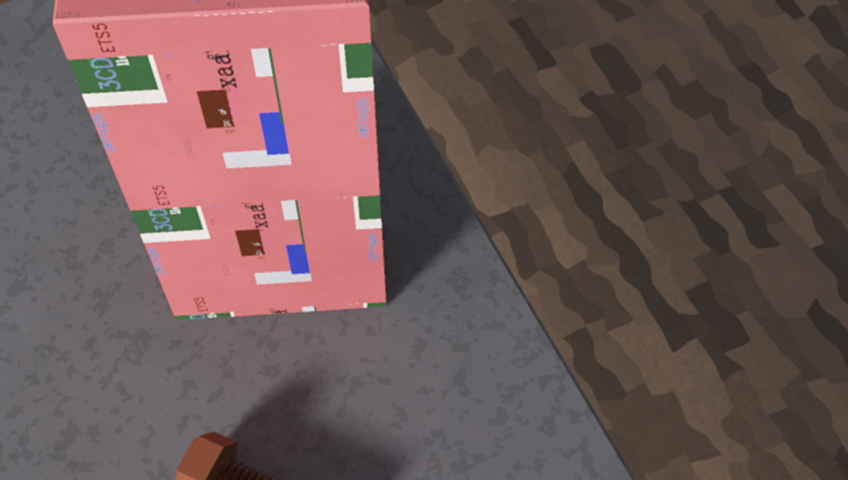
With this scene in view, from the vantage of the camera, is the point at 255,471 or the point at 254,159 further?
the point at 255,471

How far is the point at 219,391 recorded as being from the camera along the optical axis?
44.1 centimetres

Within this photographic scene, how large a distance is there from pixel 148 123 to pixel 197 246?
0.245ft

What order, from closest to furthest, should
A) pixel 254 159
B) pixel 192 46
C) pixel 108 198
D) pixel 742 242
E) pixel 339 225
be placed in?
pixel 192 46
pixel 254 159
pixel 339 225
pixel 108 198
pixel 742 242

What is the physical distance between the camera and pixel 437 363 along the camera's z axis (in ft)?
1.467

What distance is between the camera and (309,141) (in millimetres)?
357

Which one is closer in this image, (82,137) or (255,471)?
(255,471)

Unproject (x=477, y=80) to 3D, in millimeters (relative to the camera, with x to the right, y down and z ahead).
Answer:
(70, -208, 1469)

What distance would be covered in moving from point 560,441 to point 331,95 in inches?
6.74

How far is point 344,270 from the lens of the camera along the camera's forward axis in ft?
1.414

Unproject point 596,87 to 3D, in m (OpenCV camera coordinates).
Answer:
(0.224, -0.198, 1.464)

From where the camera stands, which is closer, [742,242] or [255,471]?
[255,471]

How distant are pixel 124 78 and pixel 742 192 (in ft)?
3.805

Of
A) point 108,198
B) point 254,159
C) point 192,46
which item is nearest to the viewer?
point 192,46

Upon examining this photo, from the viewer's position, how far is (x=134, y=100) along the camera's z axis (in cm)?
33.3

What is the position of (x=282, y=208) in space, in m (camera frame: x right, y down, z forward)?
(-0.049, -0.011, 0.390)

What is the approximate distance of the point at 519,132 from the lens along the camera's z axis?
56.18 inches

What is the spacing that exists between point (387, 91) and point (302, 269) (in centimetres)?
12.2

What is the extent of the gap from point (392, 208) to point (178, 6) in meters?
0.193

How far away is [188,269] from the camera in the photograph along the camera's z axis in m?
0.421

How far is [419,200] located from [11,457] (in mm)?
192

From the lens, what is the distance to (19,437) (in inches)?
16.97

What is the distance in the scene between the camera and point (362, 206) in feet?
1.288
